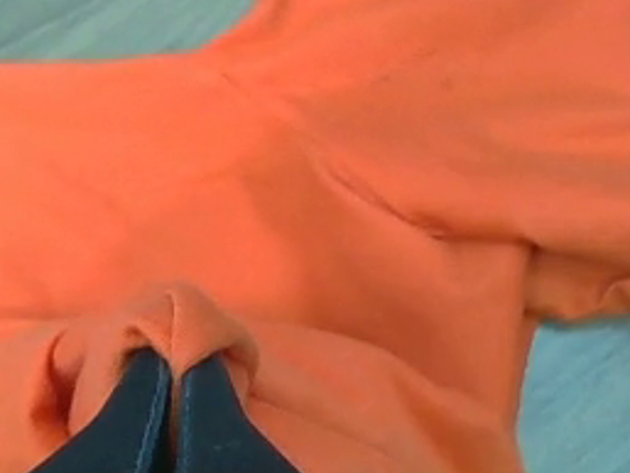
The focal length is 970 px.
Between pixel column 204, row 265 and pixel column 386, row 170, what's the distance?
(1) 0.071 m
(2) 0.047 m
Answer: (1)
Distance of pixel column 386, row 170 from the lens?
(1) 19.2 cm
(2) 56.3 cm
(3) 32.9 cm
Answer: (3)
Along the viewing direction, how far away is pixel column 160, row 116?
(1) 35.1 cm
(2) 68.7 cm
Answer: (1)
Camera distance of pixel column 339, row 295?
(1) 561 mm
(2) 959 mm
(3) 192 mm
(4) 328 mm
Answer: (4)
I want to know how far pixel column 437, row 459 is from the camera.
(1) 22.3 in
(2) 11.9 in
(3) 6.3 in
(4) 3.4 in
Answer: (2)
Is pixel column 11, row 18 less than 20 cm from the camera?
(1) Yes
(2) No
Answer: (2)
